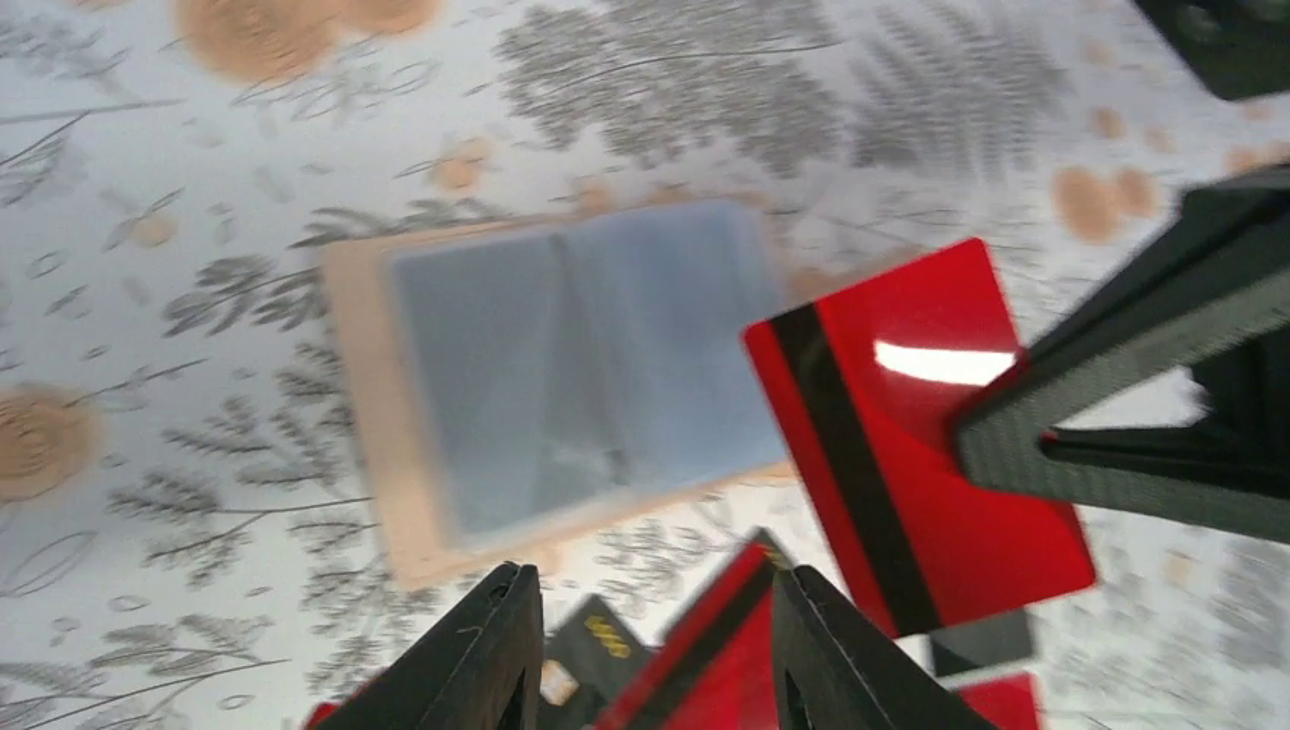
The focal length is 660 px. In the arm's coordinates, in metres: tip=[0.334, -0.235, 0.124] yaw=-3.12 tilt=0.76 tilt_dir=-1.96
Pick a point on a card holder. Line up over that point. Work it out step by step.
Card holder: at (563, 382)
Where the gripper would land: (527, 563)
Gap right in the image ≈ 0.010 m
Gap up in the image ≈ 0.057 m
Image right, in the arm's axes = (cos(yaw), sin(yaw)) = (cos(-3.12), sin(-3.12)) = (-1.000, -0.022)
Image up, in the arm's axes = (-sin(yaw), cos(yaw)) = (0.022, -1.000)
Move = gap right × image right + gap up × image up = 0.010 × (-1.000, -0.022) + 0.057 × (0.022, -1.000) = (-0.009, -0.057) m
New position = tip + move = (0.334, -0.235) + (-0.009, -0.057) = (0.325, -0.292) m
Distance to move = √((-0.009)² + (-0.057)²) = 0.058 m
Lined up already (within 0.02 m)? 0.058 ≥ 0.02, so no
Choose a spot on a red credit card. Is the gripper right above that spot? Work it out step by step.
Red credit card: at (913, 440)
Where the gripper would land: (527, 563)
Gap right in the image ≈ 0.069 m
Gap up in the image ≈ 0.029 m
Image right, in the arm's axes = (cos(yaw), sin(yaw)) = (cos(-3.12), sin(-3.12)) = (-1.000, -0.022)
Image up, in the arm's axes = (-sin(yaw), cos(yaw)) = (0.022, -1.000)
Move = gap right × image right + gap up × image up = 0.069 × (-1.000, -0.022) + 0.029 × (0.022, -1.000) = (-0.068, -0.031) m
New position = tip + move = (0.334, -0.235) + (-0.068, -0.031) = (0.266, -0.266) m
Distance to move = √((-0.068)² + (-0.031)²) = 0.075 m
Lined up (within 0.02 m)? 0.075 ≥ 0.02, so no
